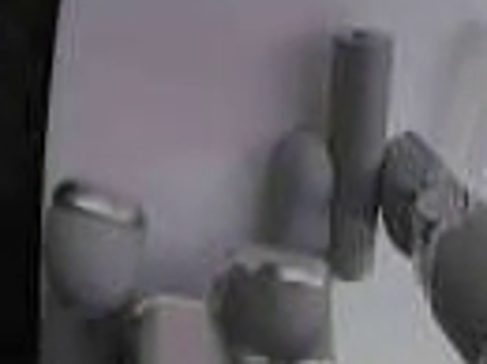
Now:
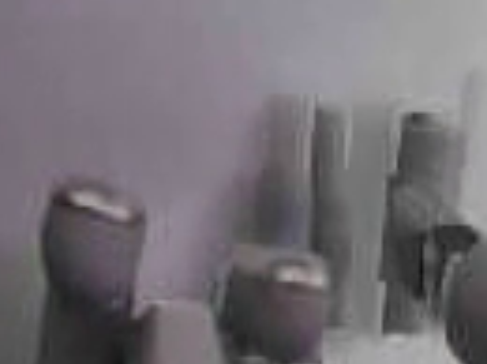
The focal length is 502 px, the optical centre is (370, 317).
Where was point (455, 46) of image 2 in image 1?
out of view
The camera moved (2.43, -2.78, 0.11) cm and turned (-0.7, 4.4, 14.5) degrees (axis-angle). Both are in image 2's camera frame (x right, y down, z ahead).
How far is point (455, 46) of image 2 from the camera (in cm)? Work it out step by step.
Match in image 1: out of view, so can't triangulate
Depth: about 20.3 cm
